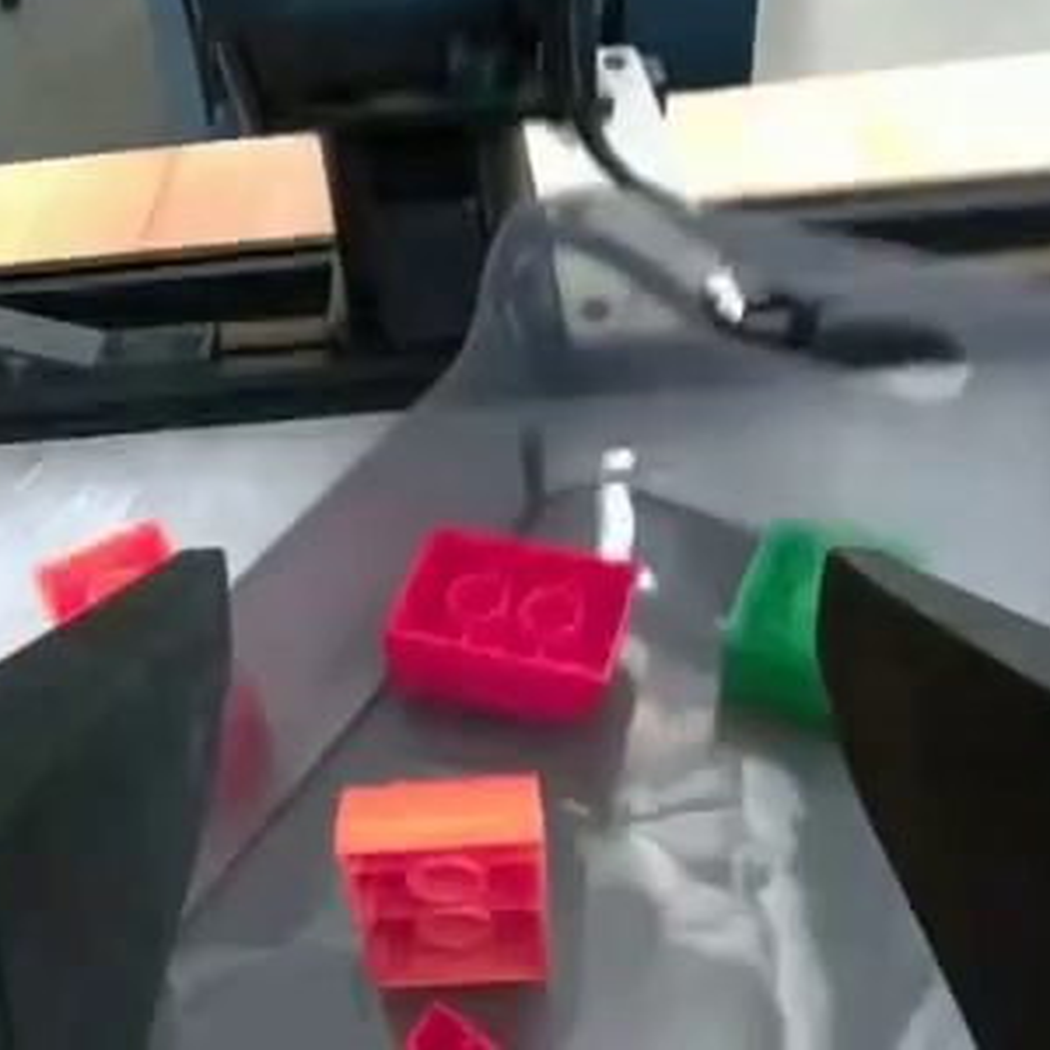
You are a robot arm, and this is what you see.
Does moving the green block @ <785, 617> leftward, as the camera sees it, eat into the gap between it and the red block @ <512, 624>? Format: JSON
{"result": "yes"}
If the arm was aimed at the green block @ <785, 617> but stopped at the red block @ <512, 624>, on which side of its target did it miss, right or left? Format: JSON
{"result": "left"}
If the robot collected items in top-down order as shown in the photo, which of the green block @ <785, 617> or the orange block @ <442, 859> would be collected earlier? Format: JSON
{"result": "the green block"}
